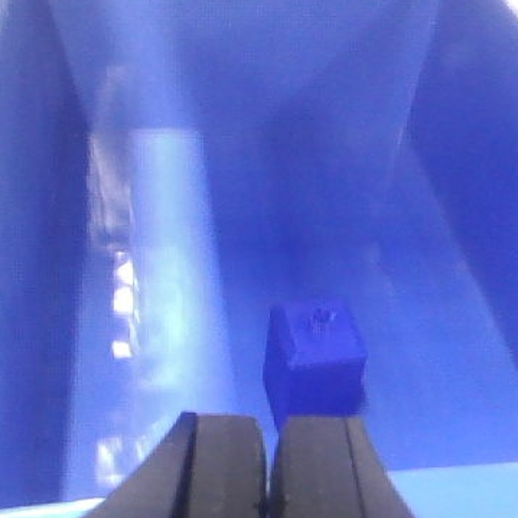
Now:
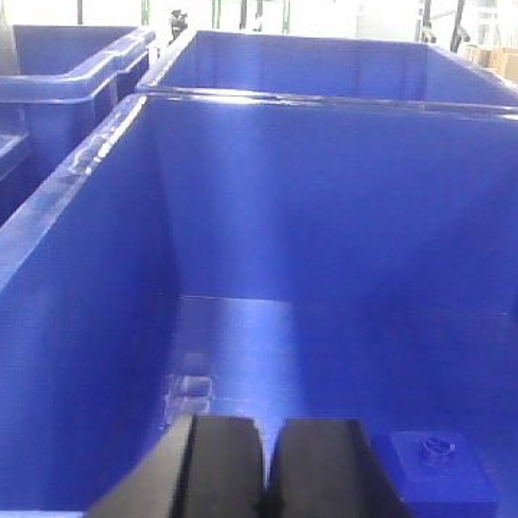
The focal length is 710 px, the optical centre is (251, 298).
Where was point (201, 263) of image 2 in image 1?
[105, 101]
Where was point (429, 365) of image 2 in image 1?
[326, 195]
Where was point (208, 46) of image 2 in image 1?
out of view
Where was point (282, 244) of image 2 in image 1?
[184, 77]
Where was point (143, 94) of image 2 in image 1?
out of view
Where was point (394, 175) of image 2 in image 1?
[291, 1]
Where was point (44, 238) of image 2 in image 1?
out of view
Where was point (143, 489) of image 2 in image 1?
on the gripper
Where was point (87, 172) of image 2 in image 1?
out of view
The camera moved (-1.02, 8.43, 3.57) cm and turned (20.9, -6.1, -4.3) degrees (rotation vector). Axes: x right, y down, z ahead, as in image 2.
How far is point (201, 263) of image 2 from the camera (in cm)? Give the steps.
Match in image 1: (105, 101)
Lens distortion: small
With the camera's turn undone = (105, 101) rotated by (-20.9, 6.1, 4.3) degrees = (192, 359)
Parallax in y = 359 − 263 = 96 px
Pixels from centre = 359 − 298 = 61 px
Depth = (focal length × move down − pixels from centre × move ahead) ÷ parallax = (710 × 8.43 − 61 × 3.57) ÷ 96 = (5985.3 − 217.77) ÷ 96 = 5767.53 ÷ 96 = 60.1 cm
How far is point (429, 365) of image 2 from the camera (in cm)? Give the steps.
Match in image 1: (326, 195)
Lens distortion: small
With the camera's turn undone = (326, 195) rotated by (-20.9, 6.1, 4.3) degrees = (404, 467)
Parallax in y = 467 − 365 = 102 px
Pixels from centre = 467 − 298 = 169 px
Depth = (focal length × move down − pixels from centre × move ahead) ÷ parallax = (710 × 8.43 − 169 × 3.57) ÷ 102 = (5985.3 − 603.33) ÷ 102 = 5381.97 ÷ 102 = 52.8 cm
